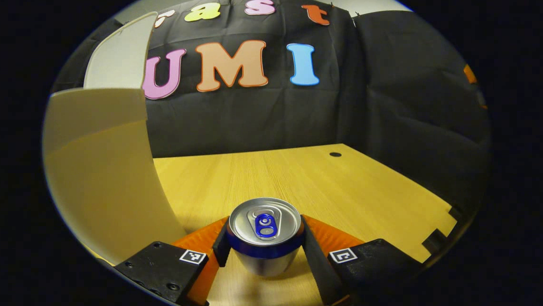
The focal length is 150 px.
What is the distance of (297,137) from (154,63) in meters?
0.914

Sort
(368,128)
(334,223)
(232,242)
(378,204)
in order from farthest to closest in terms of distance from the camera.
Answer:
(368,128), (378,204), (334,223), (232,242)

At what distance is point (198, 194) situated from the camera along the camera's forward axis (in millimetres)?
367

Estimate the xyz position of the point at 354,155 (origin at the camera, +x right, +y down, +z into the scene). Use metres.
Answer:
(0.392, 0.015, 0.631)

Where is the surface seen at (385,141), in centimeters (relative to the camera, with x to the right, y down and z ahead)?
(72.0, -7.1, 74.6)

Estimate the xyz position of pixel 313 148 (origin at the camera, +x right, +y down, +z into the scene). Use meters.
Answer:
(0.212, -0.024, 0.728)

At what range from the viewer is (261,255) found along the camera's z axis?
91mm

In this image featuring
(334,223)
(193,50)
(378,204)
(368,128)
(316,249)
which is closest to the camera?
(316,249)

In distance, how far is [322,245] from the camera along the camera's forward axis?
8.3 cm

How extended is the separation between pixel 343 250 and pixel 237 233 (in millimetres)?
79

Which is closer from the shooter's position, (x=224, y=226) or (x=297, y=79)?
(x=224, y=226)

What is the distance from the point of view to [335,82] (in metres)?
0.673

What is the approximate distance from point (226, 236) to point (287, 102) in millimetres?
700

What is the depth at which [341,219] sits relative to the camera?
0.276 meters

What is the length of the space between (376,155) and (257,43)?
988 mm

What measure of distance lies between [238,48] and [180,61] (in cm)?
30.2

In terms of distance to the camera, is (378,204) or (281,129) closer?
(378,204)

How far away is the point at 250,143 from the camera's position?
0.743m

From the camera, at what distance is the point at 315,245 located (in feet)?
0.282

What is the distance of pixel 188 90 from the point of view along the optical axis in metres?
0.585

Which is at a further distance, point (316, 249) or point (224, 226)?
point (224, 226)

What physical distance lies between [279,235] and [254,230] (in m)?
0.020

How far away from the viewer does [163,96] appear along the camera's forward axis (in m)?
0.561
